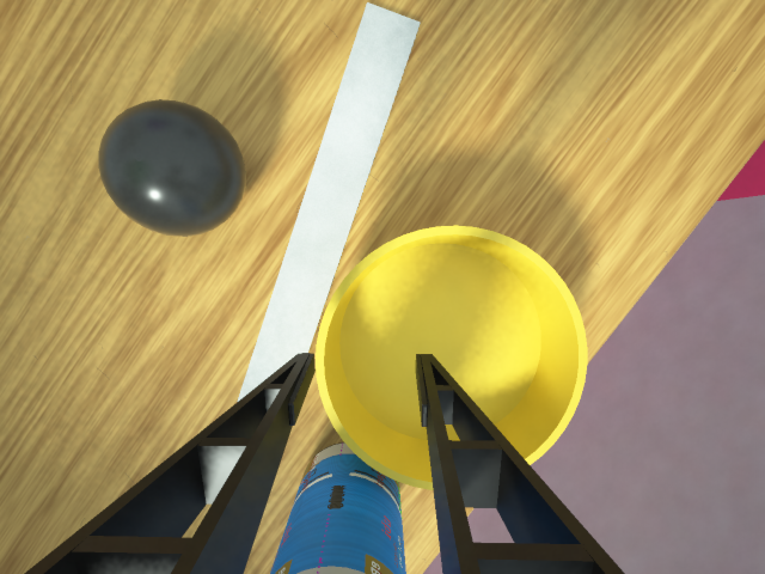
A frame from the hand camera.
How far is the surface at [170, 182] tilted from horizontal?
25 deg
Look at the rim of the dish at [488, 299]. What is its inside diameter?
4.3 inches
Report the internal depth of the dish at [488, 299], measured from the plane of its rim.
1.3 inches
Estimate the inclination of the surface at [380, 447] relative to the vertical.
5 deg
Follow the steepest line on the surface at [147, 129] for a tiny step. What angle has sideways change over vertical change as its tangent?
67 deg
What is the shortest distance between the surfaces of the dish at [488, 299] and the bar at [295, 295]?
0.3 inches
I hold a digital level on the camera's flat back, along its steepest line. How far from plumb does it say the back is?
84 deg
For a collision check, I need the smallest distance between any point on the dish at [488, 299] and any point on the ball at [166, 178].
2.3 inches
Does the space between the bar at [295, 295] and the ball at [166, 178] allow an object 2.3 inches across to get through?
No
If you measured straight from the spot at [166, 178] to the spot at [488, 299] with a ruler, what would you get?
6.0 inches
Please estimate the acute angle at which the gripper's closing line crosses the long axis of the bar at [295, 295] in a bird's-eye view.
71 deg
